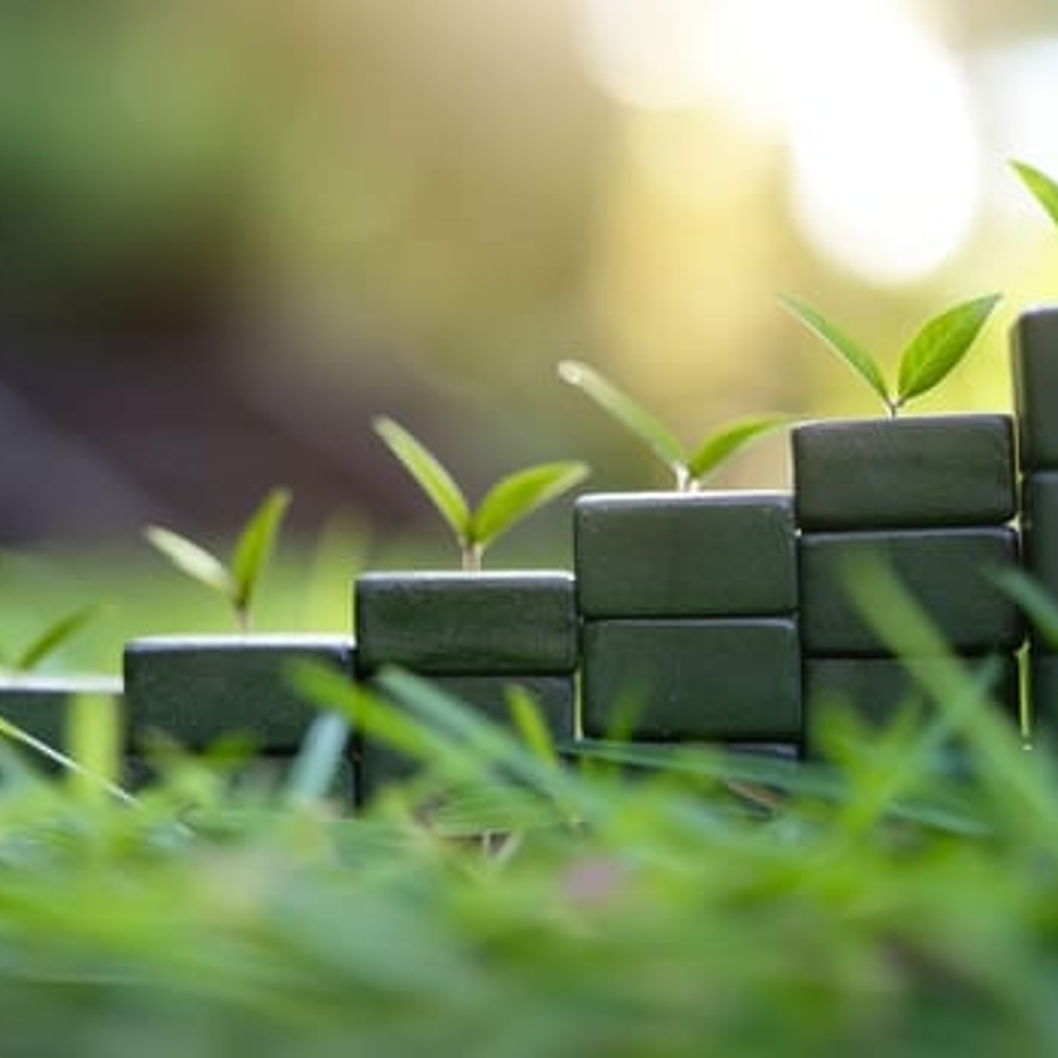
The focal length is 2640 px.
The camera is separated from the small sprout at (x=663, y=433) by 294 millimeters.
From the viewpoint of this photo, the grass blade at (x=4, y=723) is 278 millimeters away.
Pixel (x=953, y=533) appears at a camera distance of 277 millimeters.
